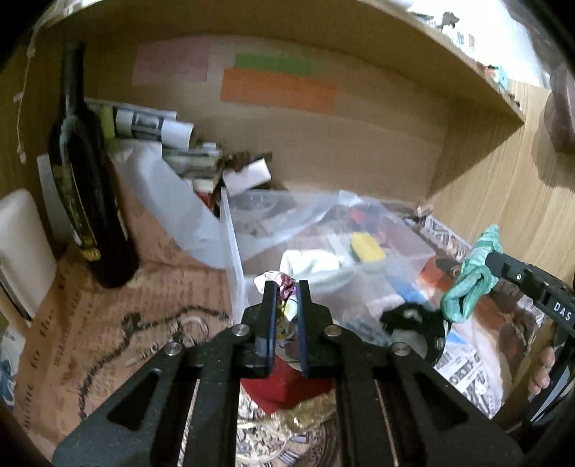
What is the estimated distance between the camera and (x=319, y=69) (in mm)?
310

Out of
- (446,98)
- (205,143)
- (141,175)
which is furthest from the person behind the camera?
(446,98)

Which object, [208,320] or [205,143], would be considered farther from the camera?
[205,143]

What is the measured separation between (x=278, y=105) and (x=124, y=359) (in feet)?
1.372

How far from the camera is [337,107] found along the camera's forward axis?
14.05 inches

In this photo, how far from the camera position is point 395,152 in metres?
0.422

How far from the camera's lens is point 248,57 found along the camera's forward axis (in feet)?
0.921

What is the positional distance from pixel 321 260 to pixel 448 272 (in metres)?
0.300

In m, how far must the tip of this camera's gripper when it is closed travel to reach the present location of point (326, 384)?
0.097

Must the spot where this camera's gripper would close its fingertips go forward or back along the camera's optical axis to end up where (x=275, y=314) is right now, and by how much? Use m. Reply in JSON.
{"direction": "back", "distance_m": 0.041}

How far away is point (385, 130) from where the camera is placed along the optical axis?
393mm

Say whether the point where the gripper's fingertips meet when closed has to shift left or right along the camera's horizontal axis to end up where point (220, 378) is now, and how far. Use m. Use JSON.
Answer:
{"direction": "left", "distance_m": 0.019}

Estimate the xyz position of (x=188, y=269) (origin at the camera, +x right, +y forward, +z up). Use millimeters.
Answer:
(-121, 247, -45)

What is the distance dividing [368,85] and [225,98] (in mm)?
267

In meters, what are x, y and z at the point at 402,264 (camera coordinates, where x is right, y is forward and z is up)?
(0.131, 0.226, -0.037)

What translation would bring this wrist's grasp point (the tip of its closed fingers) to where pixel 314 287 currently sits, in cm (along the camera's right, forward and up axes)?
(2.5, 6.2, -1.5)

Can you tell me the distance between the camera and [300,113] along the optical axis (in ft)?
1.166

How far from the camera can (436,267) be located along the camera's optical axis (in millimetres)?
337

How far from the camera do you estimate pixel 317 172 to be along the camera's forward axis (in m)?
0.426

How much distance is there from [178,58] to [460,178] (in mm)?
624

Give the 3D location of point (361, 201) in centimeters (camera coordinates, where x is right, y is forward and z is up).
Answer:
(12.9, 36.7, 5.3)

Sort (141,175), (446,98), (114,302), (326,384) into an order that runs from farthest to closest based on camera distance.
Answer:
(446,98) > (141,175) > (114,302) > (326,384)

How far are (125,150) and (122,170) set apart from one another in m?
0.030

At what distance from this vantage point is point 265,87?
319 millimetres

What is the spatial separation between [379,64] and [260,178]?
31.9 cm

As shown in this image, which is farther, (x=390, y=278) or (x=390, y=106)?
(x=390, y=106)
